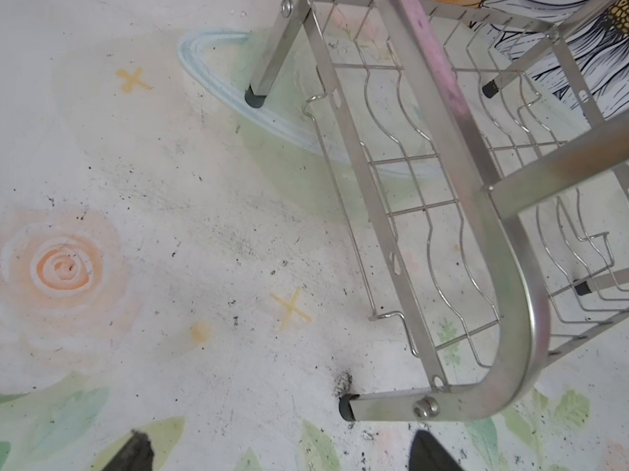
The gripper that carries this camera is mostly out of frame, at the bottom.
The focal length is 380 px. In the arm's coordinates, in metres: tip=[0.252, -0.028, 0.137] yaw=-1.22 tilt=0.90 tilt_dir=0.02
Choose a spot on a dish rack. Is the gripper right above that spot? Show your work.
Dish rack: at (467, 188)
Spot straight below the gripper: (195, 425)
Error right in the image ~ 0.065 m
Error up in the image ~ 0.078 m
Image right, in the arm's axes = (cos(yaw), sin(yaw)) = (cos(-1.22), sin(-1.22)) = (0.344, -0.939)
Image up, in the arm's axes = (-sin(yaw), cos(yaw)) = (0.939, 0.344)
Move = error right * image right + error up * image up = 0.065 * (0.344, -0.939) + 0.078 * (0.939, 0.344) = (0.096, -0.034) m
New position = tip + move = (0.252, -0.028) + (0.096, -0.034) = (0.348, -0.062) m
Length of the move = sqrt(0.096**2 + (-0.034)**2) = 0.102 m
Lined up (within 0.02 m)? 0.102 >= 0.02, so no
